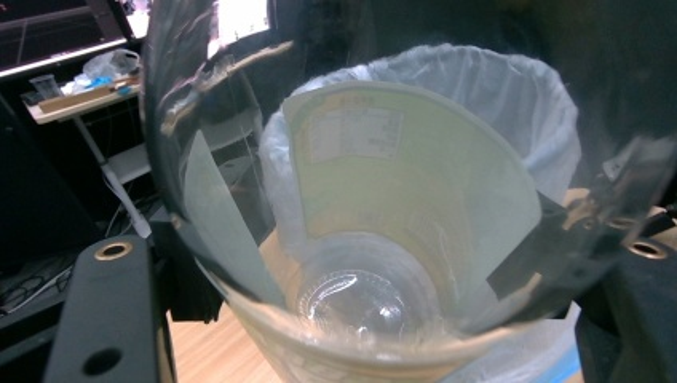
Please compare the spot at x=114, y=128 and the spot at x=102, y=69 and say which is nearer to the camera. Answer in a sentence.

When the spot at x=114, y=128 and the spot at x=102, y=69 are compared by distance to the camera, the closer is the spot at x=102, y=69.

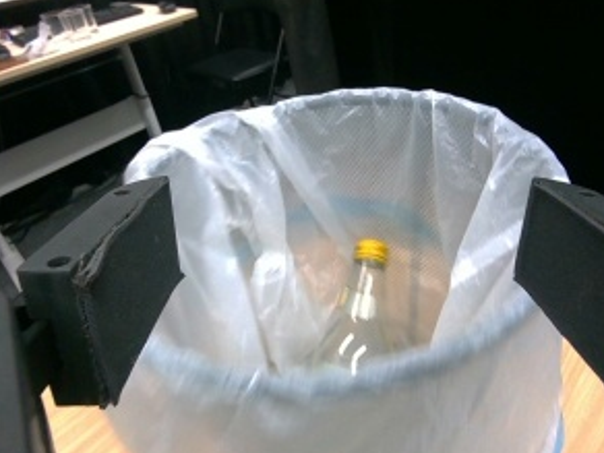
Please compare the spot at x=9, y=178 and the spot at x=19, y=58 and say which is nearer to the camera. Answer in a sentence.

When the spot at x=9, y=178 and the spot at x=19, y=58 are compared by distance to the camera, the closer is the spot at x=19, y=58.

